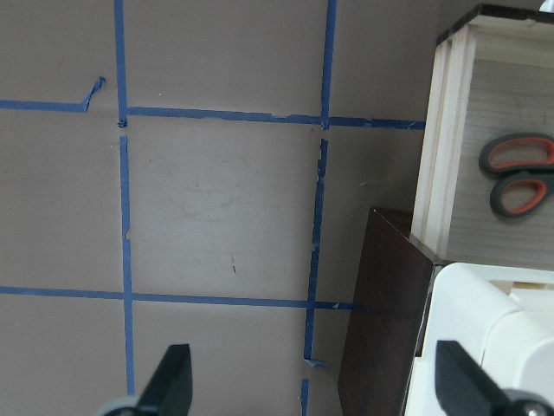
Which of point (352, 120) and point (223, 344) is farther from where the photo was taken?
point (223, 344)

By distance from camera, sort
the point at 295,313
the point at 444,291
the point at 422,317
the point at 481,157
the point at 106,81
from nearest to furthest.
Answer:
1. the point at 444,291
2. the point at 422,317
3. the point at 481,157
4. the point at 106,81
5. the point at 295,313

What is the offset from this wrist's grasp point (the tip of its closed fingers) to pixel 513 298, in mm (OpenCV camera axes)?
(127, -4, 78)

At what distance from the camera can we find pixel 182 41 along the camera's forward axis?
454 millimetres

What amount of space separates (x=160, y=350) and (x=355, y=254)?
291 millimetres

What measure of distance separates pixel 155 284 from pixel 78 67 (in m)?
0.28

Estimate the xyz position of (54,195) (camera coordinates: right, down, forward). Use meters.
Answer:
(-0.276, -0.017, 0.494)

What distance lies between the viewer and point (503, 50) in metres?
0.34

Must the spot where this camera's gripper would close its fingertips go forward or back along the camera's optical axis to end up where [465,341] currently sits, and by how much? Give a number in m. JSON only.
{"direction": "forward", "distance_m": 0.084}

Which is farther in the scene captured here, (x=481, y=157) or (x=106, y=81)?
(x=106, y=81)

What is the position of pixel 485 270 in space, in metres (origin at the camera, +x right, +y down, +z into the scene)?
(0.142, 0.042, 0.277)

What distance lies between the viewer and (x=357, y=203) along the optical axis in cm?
49.5

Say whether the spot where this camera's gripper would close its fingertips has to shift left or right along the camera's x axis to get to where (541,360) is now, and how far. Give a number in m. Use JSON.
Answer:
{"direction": "right", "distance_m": 0.117}

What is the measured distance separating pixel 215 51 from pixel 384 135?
21.9cm

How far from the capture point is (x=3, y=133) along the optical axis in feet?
1.57

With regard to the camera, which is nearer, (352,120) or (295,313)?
(352,120)

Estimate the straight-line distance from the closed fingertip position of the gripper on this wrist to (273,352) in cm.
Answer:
40.4

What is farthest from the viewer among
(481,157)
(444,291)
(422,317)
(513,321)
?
(481,157)

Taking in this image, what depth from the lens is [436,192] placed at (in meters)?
0.33

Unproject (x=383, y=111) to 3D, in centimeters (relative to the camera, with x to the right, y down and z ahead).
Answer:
(12.2, -11.5, 47.1)

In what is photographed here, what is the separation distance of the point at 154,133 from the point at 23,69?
0.16m

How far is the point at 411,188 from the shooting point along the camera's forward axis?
0.49m

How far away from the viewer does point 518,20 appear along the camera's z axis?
0.29 m

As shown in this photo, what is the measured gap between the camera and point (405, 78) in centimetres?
46.3

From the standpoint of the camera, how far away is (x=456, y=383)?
12.8 centimetres

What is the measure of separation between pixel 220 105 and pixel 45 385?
1.489 ft

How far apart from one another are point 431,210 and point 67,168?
416 millimetres
